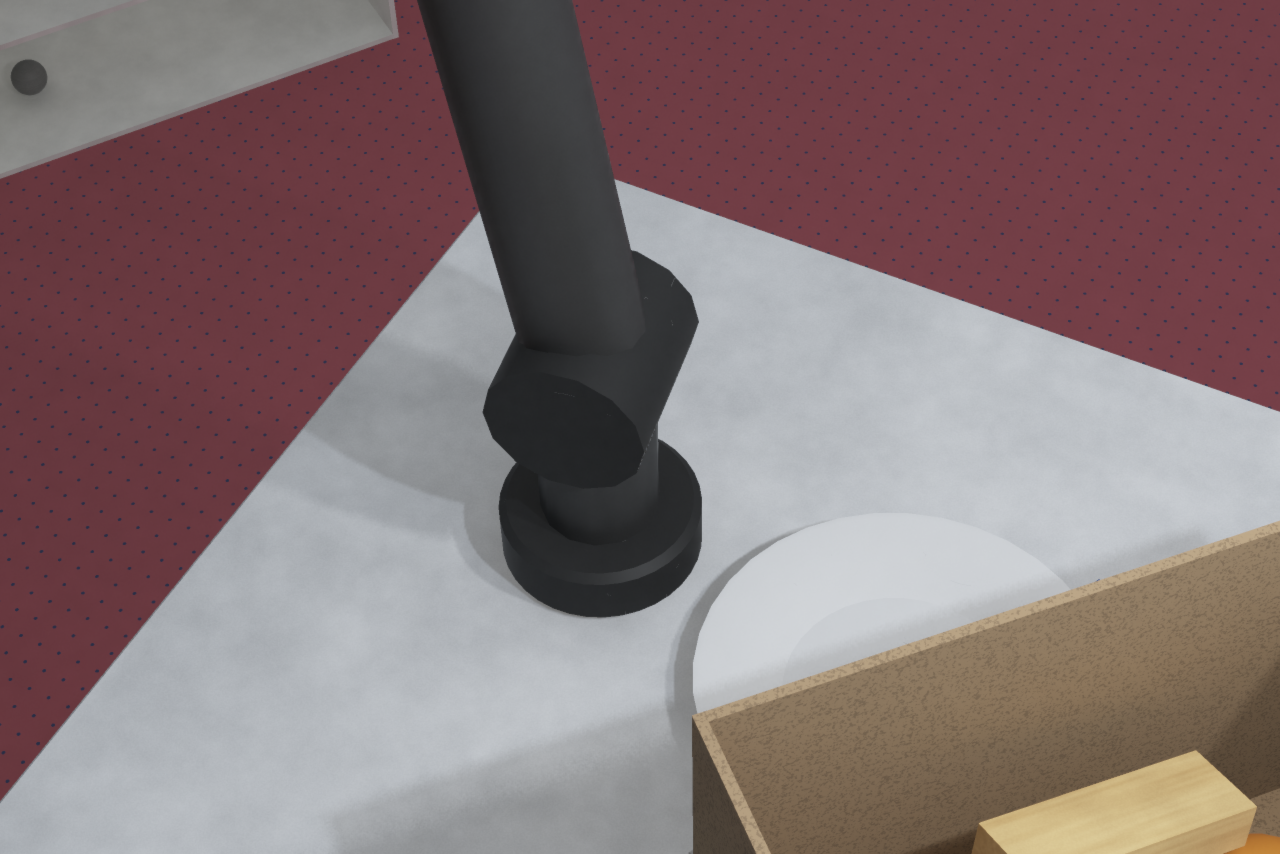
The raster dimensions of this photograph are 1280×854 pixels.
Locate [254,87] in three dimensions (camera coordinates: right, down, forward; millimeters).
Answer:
(-468, -412, 2749)

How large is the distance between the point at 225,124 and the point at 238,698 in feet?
5.608

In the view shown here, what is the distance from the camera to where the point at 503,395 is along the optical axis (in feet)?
3.360

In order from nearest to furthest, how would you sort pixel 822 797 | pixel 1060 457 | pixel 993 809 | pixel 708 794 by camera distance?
pixel 708 794
pixel 822 797
pixel 993 809
pixel 1060 457

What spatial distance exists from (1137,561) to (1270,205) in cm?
154.6

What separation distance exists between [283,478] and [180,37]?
1736mm

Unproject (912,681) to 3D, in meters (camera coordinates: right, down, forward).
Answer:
(0.103, 0.096, 0.857)

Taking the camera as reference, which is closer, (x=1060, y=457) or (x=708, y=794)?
(x=708, y=794)

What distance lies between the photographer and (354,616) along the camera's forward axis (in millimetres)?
1130

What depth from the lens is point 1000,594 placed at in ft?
3.661

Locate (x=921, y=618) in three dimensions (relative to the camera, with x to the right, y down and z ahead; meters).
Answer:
(0.139, 0.094, 1.116)

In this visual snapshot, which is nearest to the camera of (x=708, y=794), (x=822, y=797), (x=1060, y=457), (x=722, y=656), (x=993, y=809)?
(x=708, y=794)

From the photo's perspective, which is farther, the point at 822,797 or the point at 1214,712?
the point at 1214,712

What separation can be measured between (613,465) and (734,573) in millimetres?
133

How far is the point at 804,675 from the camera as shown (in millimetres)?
1096

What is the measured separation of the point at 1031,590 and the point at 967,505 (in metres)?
0.071

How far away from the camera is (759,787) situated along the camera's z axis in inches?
34.38

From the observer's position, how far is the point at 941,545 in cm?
113.2

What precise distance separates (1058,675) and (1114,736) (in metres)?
0.073

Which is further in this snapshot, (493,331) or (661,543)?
(493,331)

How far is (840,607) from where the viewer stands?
1121mm

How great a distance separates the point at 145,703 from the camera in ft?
3.605

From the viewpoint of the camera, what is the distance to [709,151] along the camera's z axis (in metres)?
2.658
